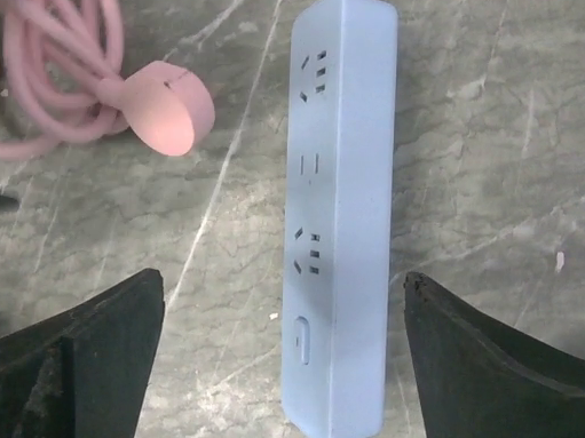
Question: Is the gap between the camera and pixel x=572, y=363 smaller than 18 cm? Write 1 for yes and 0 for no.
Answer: 1

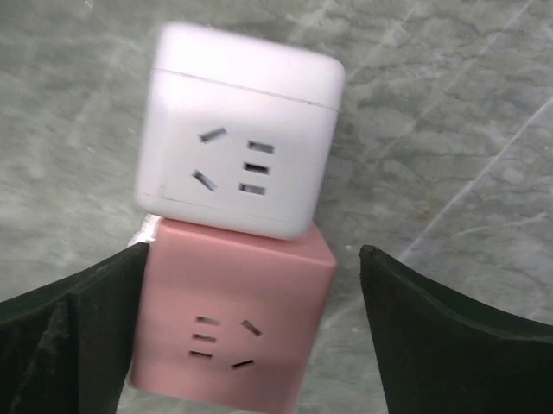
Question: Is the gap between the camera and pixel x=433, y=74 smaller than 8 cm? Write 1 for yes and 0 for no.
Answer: 0

